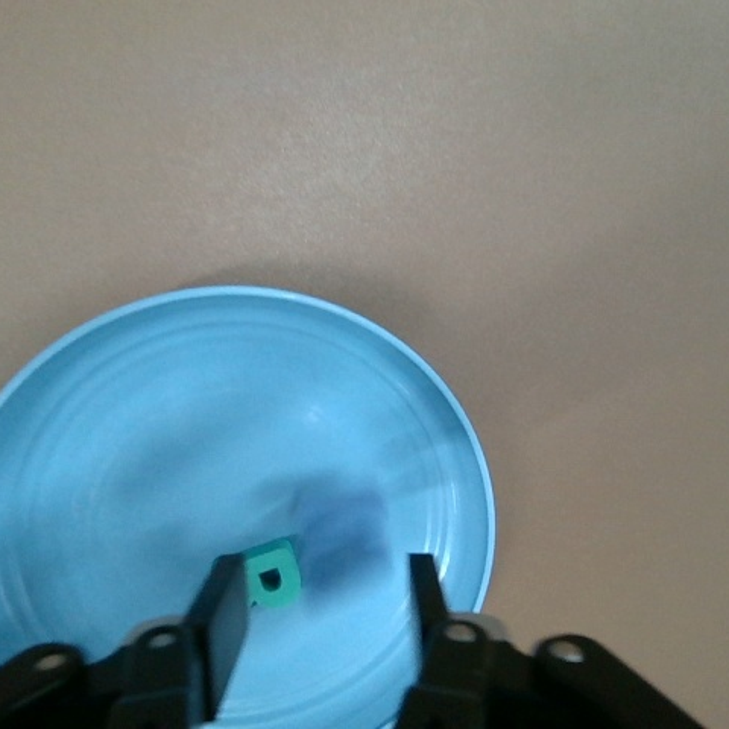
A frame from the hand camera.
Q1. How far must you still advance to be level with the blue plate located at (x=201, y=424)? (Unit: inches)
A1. 2.6

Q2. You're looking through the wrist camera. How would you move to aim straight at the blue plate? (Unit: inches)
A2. 2.0 to the left; 1.2 up

